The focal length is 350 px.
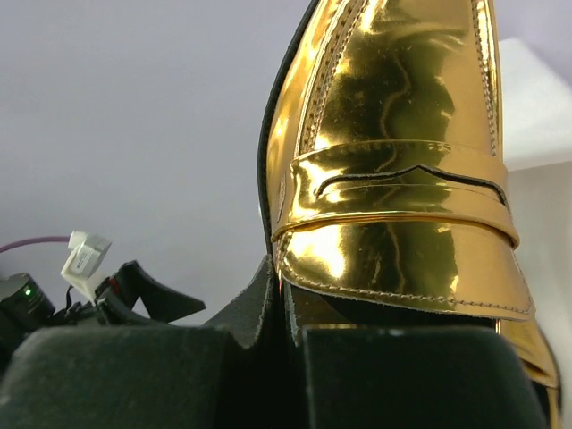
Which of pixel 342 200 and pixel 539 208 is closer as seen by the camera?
pixel 342 200

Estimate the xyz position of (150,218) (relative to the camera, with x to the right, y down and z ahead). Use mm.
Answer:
(-286, 7, 746)

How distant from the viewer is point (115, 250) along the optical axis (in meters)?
0.77

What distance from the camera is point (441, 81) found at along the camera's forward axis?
0.394 feet

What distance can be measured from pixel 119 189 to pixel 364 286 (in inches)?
28.16

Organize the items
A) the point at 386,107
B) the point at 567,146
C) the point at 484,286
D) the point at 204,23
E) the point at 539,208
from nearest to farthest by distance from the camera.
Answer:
the point at 484,286 → the point at 386,107 → the point at 567,146 → the point at 539,208 → the point at 204,23

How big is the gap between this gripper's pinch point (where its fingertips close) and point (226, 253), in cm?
67.8

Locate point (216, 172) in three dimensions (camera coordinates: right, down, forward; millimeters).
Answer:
(-140, -90, 725)

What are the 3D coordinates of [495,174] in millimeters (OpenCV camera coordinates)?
(69, -13, 113)

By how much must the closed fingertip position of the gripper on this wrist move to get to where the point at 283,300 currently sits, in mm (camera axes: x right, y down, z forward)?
(2, 3, -51)

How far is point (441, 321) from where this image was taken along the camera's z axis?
0.10m

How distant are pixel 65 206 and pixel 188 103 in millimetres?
332

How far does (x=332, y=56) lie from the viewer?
0.13 metres

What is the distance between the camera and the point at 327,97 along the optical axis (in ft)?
0.41

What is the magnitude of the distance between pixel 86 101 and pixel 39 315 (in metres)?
0.41

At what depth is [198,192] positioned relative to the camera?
0.74m

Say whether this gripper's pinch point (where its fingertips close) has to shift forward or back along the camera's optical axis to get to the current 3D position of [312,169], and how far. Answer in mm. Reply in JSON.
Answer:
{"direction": "back", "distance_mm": 31}

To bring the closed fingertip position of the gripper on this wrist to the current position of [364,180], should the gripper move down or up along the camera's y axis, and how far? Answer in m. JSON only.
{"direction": "up", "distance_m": 0.032}

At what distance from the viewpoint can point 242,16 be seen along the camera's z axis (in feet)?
1.99

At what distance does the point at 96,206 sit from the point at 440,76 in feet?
2.44

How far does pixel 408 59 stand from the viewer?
121mm

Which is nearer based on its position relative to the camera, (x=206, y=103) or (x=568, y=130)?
(x=568, y=130)

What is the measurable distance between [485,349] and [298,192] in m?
0.09

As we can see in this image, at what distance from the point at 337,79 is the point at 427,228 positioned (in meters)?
0.06

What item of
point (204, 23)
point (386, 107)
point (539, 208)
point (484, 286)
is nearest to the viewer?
point (484, 286)

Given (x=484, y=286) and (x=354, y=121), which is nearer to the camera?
(x=484, y=286)

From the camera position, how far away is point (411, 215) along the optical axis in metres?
0.10
